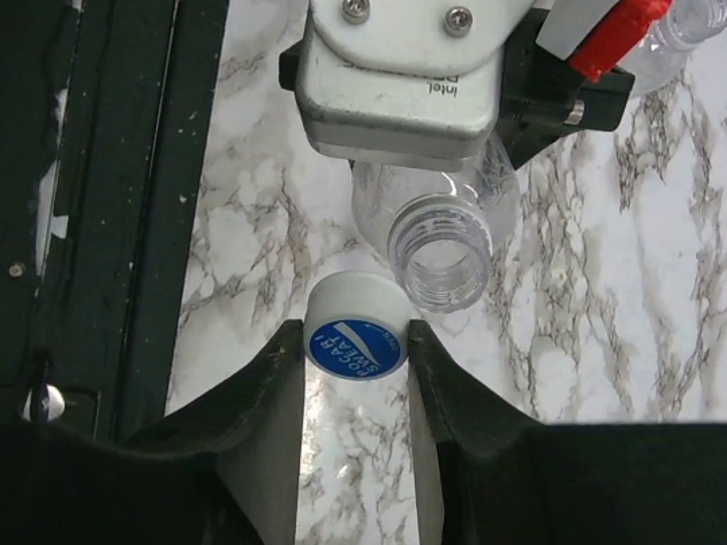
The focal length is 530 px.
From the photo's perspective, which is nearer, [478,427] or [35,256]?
[478,427]

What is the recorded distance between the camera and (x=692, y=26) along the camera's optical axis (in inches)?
10.34

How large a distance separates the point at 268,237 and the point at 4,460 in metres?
0.392

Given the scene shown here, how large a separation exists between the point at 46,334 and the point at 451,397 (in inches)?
15.26

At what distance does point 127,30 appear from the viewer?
390 mm

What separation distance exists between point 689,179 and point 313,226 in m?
0.376

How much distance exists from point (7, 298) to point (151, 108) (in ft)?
0.559

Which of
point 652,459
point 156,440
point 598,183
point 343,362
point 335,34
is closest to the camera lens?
point 652,459

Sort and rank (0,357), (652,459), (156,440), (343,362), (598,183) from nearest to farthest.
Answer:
1. (652,459)
2. (156,440)
3. (343,362)
4. (0,357)
5. (598,183)

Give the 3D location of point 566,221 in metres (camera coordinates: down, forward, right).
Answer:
(-0.047, 0.479, 0.186)

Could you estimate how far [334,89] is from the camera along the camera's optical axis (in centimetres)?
10.4

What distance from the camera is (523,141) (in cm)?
20.6

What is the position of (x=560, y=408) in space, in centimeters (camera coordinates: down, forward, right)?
(12.7, 48.8, 18.4)

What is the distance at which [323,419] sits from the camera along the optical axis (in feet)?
1.437

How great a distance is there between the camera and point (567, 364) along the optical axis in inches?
19.17

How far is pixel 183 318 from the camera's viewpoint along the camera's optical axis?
0.410m

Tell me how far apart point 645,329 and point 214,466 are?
0.535 m

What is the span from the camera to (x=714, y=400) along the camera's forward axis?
1.732 ft

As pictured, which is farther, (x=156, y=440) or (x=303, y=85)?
(x=303, y=85)

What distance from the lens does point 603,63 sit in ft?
0.303

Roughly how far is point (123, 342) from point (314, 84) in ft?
1.176

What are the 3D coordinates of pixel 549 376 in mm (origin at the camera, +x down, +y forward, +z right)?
(96, 484, 173)

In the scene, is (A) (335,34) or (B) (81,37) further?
(B) (81,37)
